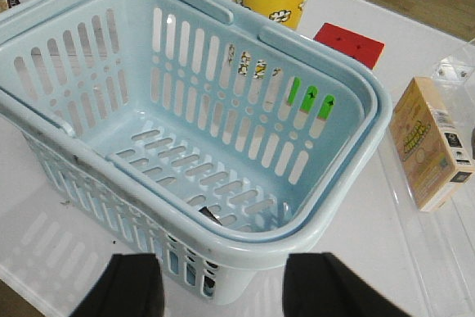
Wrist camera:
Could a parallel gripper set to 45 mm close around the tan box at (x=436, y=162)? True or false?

false

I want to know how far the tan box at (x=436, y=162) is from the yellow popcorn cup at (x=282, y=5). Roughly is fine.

267 mm

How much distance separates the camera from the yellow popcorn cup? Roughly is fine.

516 mm

